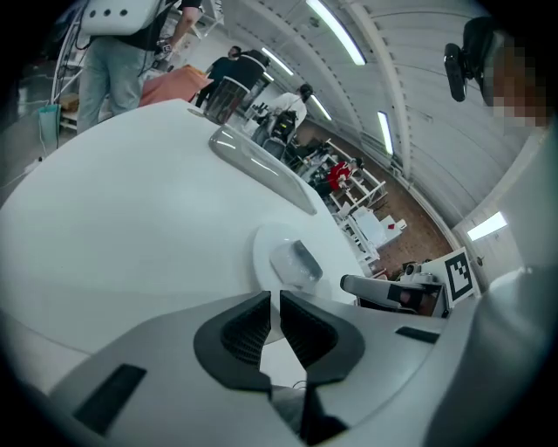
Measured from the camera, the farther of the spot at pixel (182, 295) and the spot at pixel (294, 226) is the spot at pixel (294, 226).
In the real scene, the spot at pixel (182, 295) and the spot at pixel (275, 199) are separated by 0.241 meters, point to point.
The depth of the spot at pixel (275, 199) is 0.284 meters.
